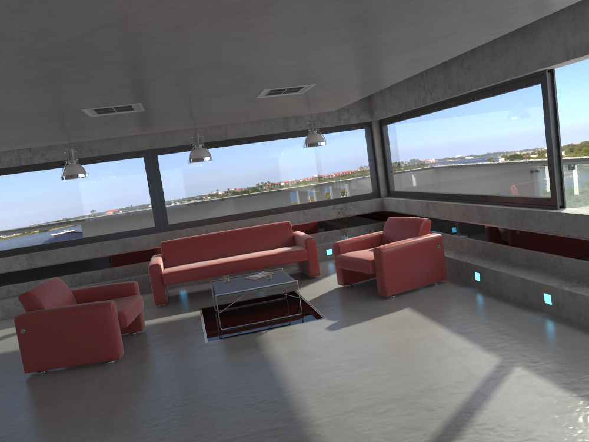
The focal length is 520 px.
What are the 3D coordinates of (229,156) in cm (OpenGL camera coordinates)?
(-120, 120, -965)

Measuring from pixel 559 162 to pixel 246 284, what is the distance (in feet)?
12.8

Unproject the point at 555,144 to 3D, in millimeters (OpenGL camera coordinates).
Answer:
(2801, 822, -5619)

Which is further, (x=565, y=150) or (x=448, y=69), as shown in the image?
(x=565, y=150)

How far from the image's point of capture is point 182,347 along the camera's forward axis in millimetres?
5823

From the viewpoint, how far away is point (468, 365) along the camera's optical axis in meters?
4.33

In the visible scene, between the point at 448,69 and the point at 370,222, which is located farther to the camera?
the point at 370,222

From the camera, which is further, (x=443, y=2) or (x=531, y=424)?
(x=531, y=424)

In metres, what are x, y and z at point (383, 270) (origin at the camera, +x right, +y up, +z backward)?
(1.12, -0.62, -6.52)

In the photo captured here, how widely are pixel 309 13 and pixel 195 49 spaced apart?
0.83m

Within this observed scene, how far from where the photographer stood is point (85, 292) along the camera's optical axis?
6.48 m

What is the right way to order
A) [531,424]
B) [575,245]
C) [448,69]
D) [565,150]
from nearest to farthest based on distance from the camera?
[531,424]
[575,245]
[448,69]
[565,150]

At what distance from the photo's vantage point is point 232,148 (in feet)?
31.7

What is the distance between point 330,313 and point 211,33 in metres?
4.10

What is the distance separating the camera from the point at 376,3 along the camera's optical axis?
2.85 metres

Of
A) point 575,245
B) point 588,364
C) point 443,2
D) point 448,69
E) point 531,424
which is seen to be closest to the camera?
point 443,2

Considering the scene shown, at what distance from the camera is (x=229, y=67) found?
3.99 meters

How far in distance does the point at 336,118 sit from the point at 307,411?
22.6 feet

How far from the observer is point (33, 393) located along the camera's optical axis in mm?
5057

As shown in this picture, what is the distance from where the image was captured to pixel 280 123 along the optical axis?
9.66 m

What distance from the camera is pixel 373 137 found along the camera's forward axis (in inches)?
400

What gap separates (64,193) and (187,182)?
6.96ft

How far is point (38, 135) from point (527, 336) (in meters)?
5.97
